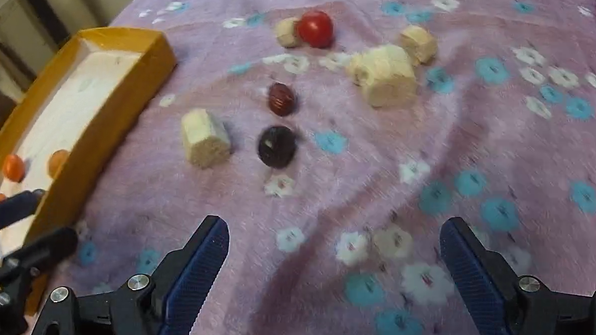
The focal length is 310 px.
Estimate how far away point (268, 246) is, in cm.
16.0
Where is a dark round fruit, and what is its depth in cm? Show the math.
Location: (276, 141)
Endpoints: (271, 167), (282, 125)
Apparent size = √((282 - 271)² + (167 - 125)²) = 43 px
Actual size ≈ 2.6 cm
Depth = focal length · actual size / apparent size = 310 · 2.6 / 43 = 18.7 cm
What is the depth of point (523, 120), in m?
0.177
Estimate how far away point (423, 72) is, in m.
0.211
